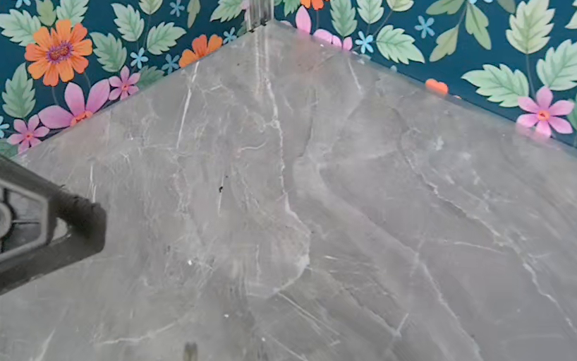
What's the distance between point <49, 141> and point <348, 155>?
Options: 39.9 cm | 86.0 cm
39.9 cm
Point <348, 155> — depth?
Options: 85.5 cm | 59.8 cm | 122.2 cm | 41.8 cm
59.8 cm
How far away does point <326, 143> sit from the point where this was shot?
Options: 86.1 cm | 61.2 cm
61.2 cm
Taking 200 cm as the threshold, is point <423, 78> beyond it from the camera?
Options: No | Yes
No
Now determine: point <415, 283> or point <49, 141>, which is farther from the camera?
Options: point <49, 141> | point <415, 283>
point <49, 141>
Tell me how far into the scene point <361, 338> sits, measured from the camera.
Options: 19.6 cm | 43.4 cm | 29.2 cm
43.4 cm
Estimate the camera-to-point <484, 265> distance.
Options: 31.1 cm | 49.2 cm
49.2 cm
